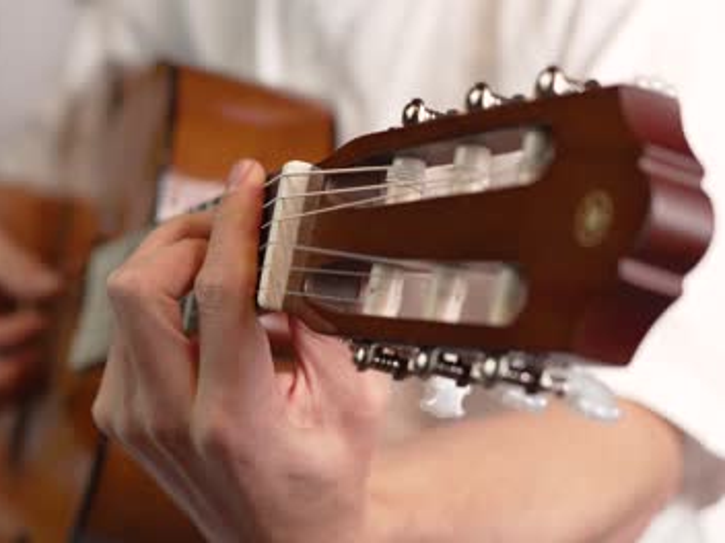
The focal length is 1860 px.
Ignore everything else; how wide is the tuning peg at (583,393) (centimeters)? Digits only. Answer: 1.2
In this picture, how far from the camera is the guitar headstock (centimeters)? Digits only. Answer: 62.1
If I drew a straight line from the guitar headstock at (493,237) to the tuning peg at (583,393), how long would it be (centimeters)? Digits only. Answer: 6.0
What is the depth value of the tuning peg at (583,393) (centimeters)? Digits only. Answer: 60.9
